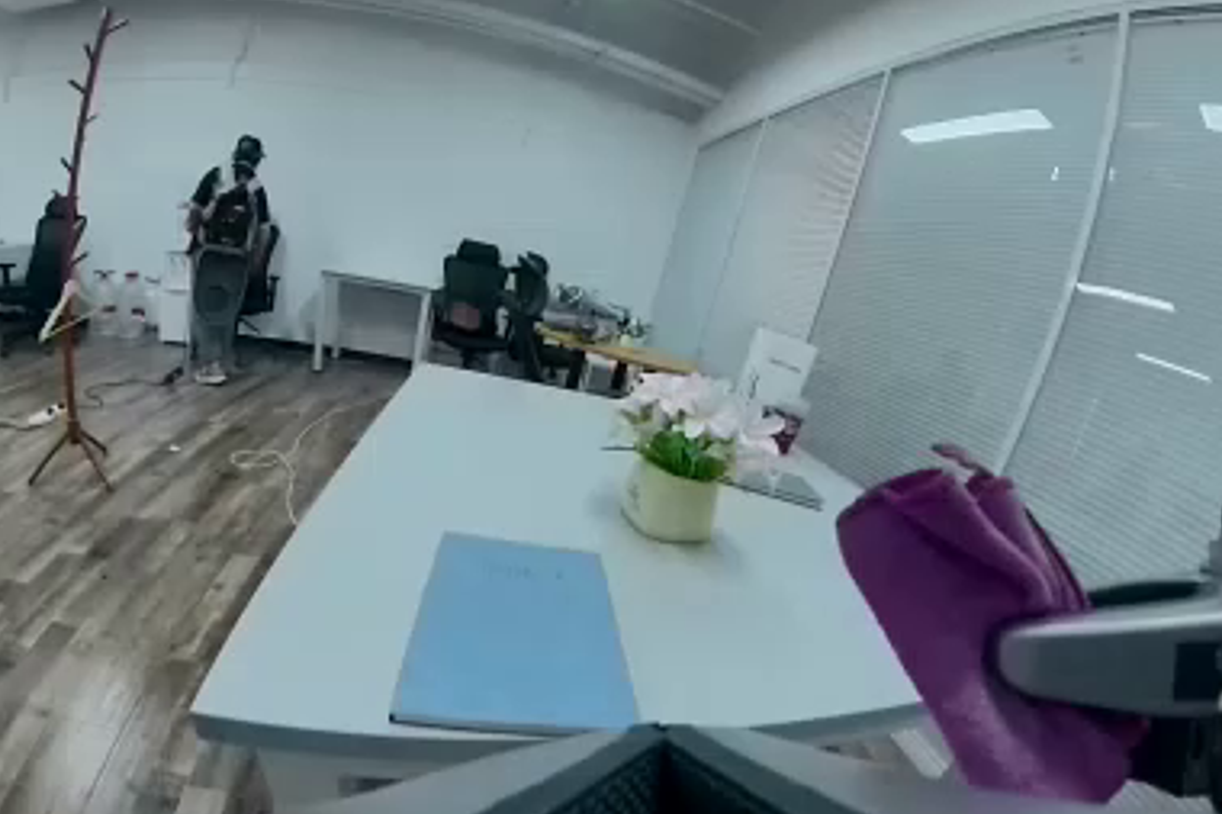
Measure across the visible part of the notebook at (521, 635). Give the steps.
Actual span ≈ 14.7 cm
Edge pixels: (414, 628), (619, 643)
Apparent span = √((619 − 414)² + (643 − 628)²) = 206 px
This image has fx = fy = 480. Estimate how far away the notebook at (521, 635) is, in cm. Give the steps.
Depth = focal length × actual span / apparent span = 480 × 14.7 / 206 = 34.3 cm
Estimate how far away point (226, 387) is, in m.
2.51
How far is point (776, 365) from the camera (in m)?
1.18
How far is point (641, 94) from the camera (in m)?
3.52
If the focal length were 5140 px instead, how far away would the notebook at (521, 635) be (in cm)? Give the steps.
Depth = focal length × actual span / apparent span = 5140 × 14.7 / 206 = 366.8 cm
